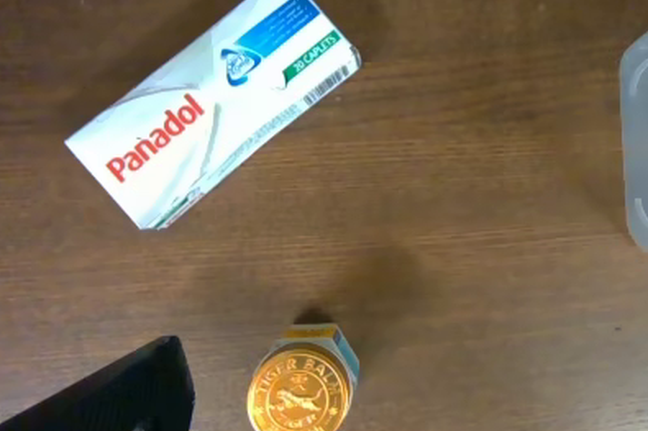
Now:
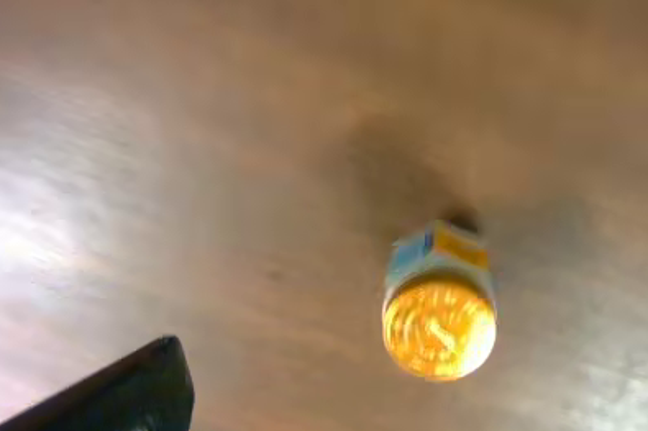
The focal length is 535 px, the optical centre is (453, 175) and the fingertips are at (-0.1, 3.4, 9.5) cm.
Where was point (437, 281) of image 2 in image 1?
[288, 350]
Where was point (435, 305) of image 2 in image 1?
[286, 372]
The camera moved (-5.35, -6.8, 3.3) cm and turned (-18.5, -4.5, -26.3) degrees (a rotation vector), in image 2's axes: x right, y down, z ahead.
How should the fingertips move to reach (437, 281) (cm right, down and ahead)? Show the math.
Match in image 1: (288, 350)
Lens distortion: small
Corrected for the turn = (288, 350) rotated by (18.5, 4.5, 26.3) degrees = (317, 99)
Disparity in y = 99 - 281 = -182 px
Pixels from centre = 99 - 175 = -76 px
Depth = (focal length * move down - pixels from centre * move ahead) / disparity = (535 * (-6.8) - (-76) * 3.3) / (-182) = (-3638 - (-250.8)) / (-182) = -3387.2 / (-182) = 18.6 cm
Right of the camera = (x - centre x) * depth / focal length = (437 - 453) * 18.6 / 535 = -0.6 cm
Down from the camera = (y - centre y) * depth / focal length = (281 - 175) * 18.6 / 535 = 3.7 cm
Offset = (right, down, depth) - fingertips = (-0.6, 3.7, 18.6) - (-0.1, 3.4, 9.5) = (-0.5, 0.3, 9.1) cm
Would the fingertips close on that exact spot? no
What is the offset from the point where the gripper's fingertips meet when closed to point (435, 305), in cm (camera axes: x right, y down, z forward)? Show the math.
Match in image 1: (286, 372)
Lens distortion: small
Corrected for the turn = (286, 372) rotated by (18.5, 4.5, 26.3) degrees = (308, 117)
Disparity in y = 117 - 305 = -188 px
Pixels from centre = 117 - 175 = -58 px
Depth = (focal length * move down - pixels from centre * move ahead) / disparity = (535 * (-6.8) - (-58) * 3.3) / (-188) = (-3638 - (-191.4)) / (-188) = -3446.6 / (-188) = 18.3 cm
Right of the camera = (x - centre x) * depth / focal length = (435 - 453) * 18.3 / 535 = -0.6 cm
Down from the camera = (y - centre y) * depth / focal length = (305 - 175) * 18.3 / 535 = 4.4 cm
Offset = (right, down, depth) - fingertips = (-0.6, 4.4, 18.3) - (-0.1, 3.4, 9.5) = (-0.5, 1.0, 8.8) cm
Would the fingertips close on that exact spot? no
